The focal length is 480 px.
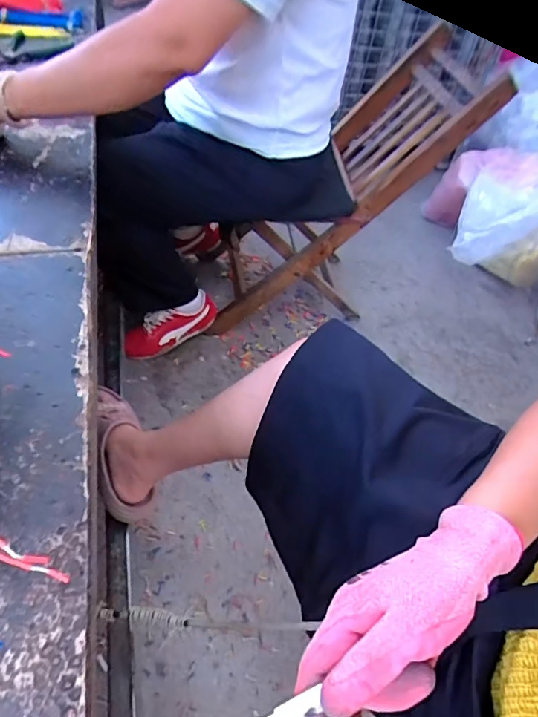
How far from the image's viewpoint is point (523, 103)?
163.4cm

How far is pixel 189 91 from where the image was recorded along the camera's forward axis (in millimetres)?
827

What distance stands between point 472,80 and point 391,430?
1.550 meters

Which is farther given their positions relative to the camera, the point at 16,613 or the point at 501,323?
the point at 501,323

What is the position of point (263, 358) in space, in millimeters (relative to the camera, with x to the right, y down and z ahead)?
(-14, -1, 1184)

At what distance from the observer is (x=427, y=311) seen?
1.324 metres

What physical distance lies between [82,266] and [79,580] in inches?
13.35

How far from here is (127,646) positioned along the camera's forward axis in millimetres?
640

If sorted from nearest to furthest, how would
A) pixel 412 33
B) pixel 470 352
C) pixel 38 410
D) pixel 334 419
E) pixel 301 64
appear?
1. pixel 38 410
2. pixel 334 419
3. pixel 301 64
4. pixel 470 352
5. pixel 412 33

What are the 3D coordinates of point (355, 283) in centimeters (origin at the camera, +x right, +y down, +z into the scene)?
(24.9, -21.5, 138.7)

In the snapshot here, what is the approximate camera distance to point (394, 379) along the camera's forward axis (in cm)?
52.9

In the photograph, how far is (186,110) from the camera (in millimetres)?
875

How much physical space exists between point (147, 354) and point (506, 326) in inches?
39.39

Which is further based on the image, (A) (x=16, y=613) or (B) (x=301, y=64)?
(B) (x=301, y=64)

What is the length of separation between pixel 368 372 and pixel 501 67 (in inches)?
66.62

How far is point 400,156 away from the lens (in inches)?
39.14

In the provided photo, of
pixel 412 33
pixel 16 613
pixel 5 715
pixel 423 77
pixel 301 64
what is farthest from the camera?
pixel 412 33

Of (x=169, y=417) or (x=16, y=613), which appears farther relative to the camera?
(x=169, y=417)

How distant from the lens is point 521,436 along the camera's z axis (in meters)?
0.367

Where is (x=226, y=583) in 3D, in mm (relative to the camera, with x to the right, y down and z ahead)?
(-76, 399, 855)

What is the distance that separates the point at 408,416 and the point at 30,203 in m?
0.528

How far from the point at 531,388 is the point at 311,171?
2.546ft

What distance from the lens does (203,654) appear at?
2.573 ft
